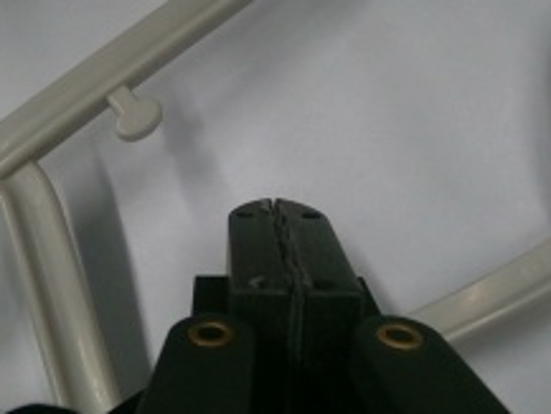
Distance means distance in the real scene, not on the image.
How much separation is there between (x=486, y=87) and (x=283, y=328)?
0.277 feet

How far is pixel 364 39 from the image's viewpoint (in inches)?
5.38

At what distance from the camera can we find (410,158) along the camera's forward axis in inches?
4.86

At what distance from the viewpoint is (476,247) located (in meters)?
0.115

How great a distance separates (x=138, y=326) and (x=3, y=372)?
0.029m

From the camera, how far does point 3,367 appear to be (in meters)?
0.106

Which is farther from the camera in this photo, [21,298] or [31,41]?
[31,41]

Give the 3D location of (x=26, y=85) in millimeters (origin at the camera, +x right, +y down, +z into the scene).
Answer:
(-63, -31, 134)

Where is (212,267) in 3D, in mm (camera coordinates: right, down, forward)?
(-13, 12, 113)

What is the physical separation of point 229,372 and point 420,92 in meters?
0.089

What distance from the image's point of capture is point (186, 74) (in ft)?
0.439

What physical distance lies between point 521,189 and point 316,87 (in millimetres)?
49

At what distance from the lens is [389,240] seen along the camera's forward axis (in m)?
0.116

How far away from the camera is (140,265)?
11.4cm

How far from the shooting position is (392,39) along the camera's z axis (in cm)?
13.6

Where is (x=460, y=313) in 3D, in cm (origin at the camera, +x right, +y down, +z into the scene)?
(3.4, 2.0, 10.7)

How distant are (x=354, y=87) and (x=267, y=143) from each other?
0.025 metres

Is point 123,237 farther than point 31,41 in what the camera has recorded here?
No

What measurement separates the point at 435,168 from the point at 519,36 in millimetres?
42

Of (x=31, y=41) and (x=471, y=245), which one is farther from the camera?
(x=31, y=41)

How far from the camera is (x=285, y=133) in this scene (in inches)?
4.98
